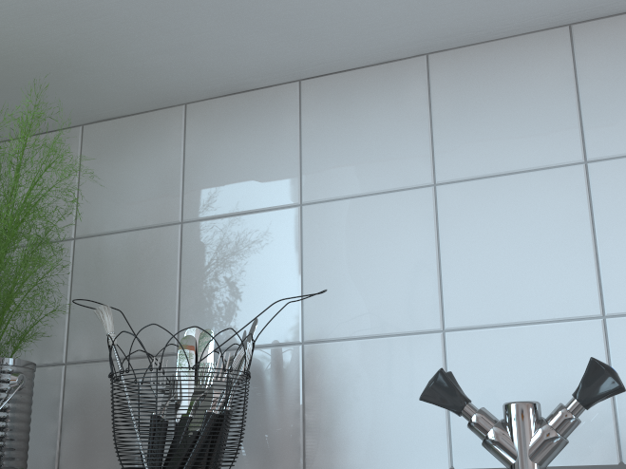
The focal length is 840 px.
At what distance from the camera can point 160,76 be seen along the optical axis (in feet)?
3.85

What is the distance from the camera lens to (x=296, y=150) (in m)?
1.16

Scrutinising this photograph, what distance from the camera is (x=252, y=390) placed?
43.1 inches

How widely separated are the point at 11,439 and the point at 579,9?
0.87m

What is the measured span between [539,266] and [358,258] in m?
0.23

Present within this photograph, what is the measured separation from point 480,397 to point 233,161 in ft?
1.57

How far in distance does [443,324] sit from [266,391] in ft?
0.81

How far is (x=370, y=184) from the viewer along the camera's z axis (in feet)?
3.61

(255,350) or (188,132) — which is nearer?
(255,350)

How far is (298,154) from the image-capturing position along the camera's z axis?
1.16 metres

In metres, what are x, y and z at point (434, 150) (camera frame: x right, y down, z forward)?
(0.16, -0.11, 1.08)

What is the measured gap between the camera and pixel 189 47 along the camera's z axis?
3.59 ft

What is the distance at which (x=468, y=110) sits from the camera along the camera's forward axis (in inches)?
42.1

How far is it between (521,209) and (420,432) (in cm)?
29

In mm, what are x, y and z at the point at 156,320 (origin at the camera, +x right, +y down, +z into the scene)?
(-217, 119, 1182)

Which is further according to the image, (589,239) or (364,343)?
(364,343)

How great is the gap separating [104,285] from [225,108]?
31 centimetres

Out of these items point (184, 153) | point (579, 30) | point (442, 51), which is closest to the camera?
point (579, 30)

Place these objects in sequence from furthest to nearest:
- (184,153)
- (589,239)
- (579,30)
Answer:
(184,153), (579,30), (589,239)

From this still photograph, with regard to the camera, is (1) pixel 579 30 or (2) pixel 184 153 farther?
(2) pixel 184 153

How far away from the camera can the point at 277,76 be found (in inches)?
46.3

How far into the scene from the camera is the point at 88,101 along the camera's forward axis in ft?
4.10

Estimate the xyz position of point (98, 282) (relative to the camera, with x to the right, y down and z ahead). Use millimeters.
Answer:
(-312, 69, 1240)
